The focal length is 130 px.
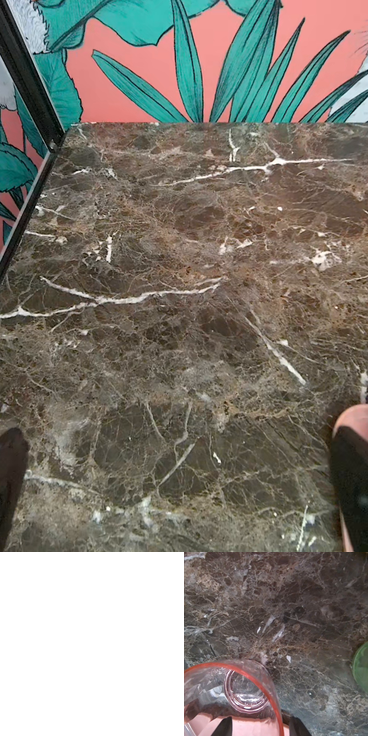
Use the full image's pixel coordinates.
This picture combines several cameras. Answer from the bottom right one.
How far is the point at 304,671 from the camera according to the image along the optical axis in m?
0.17

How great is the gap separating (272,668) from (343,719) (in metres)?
0.10

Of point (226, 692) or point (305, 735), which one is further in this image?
point (226, 692)

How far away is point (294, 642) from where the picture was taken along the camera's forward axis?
0.16 meters

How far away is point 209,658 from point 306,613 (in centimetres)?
13.5

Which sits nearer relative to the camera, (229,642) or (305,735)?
(305,735)

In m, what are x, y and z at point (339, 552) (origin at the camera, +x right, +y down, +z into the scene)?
(0.069, -0.094, 0.160)

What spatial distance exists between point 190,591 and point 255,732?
192mm

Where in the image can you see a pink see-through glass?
[199,701]

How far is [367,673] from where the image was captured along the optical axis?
127 millimetres

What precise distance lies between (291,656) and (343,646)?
6.0cm

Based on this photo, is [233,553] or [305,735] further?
[233,553]

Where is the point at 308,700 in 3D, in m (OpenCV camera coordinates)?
(0.038, 0.065, 0.166)

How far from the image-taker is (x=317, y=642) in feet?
0.54

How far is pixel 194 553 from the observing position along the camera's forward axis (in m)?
0.16

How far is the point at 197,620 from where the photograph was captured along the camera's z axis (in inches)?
6.52

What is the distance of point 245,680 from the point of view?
0.17 metres

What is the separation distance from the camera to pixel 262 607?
163mm
